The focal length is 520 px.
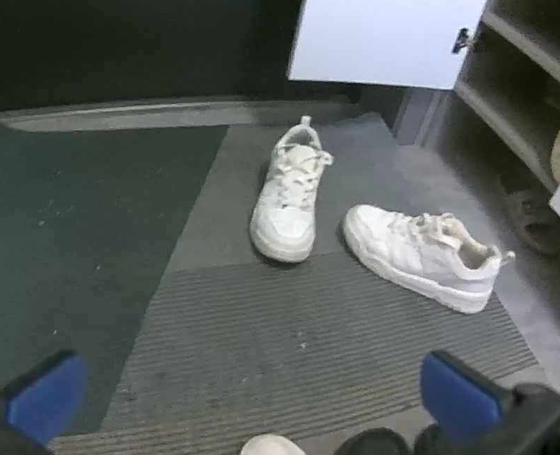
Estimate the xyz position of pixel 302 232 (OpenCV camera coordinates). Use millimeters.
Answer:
(36, 8, 837)

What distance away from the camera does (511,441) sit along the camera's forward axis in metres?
0.08

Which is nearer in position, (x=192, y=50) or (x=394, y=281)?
(x=394, y=281)

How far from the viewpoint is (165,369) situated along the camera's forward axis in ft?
2.21

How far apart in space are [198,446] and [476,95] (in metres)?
0.89

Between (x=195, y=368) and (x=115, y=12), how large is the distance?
27.68 inches

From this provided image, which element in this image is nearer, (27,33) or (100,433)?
(100,433)

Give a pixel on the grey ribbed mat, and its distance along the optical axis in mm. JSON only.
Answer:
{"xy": [262, 352], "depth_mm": 723}

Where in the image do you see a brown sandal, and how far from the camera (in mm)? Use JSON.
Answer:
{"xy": [535, 219], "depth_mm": 1033}

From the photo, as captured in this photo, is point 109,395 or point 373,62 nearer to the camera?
point 109,395

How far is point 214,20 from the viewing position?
102.5cm

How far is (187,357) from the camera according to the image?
69.3cm

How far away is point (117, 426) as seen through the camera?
0.60 m

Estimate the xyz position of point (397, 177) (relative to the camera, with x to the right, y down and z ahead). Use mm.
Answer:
(250, -108, 1089)

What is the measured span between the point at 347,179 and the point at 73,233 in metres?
0.54

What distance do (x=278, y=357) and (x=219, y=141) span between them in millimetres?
498

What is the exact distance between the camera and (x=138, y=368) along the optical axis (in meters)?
0.66

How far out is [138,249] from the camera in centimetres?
80.4

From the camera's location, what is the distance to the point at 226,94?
1159mm
